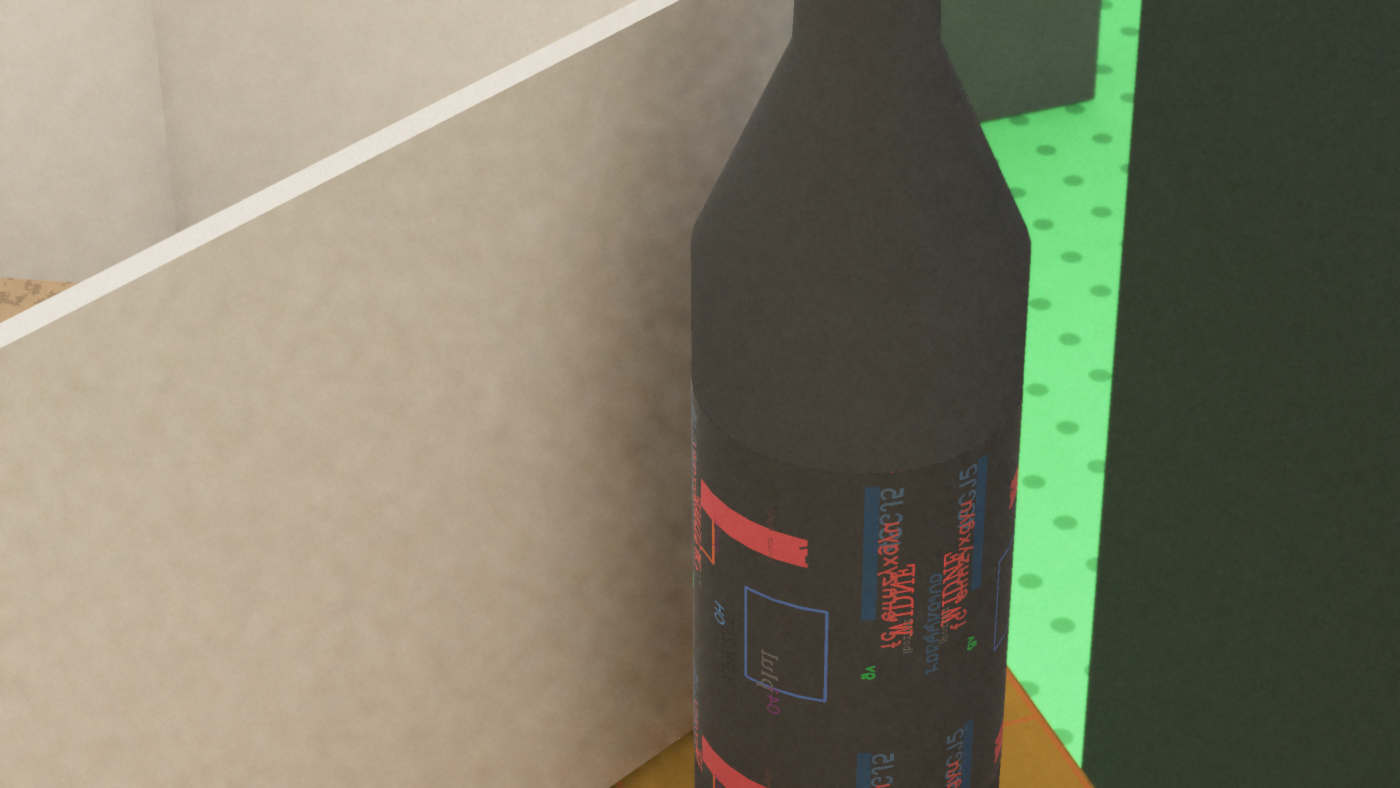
Query: Camera-to-point at (64, 115) range in mm?
Result: 1003 mm
Query: distance camera the point at (1261, 169)
[mm]
Result: 1333 mm
Query: distance camera the point at (1283, 283)
[mm]
Result: 1336 mm
Query: Tell me the distance between the point at (568, 421) and the point at (1261, 169). [mm]
Result: 583 mm
Query: The point at (735, 548) — depth in mm?
Result: 781 mm
Query: From where this photo was taken, how far away is the point at (404, 587) in mm?
Result: 793 mm
Query: How far from the camera would you say the point at (652, 314) is in mm?
Result: 823 mm
Query: For the log: distance between the point at (735, 548) and the point at (652, 314) in mm?
Result: 71 mm
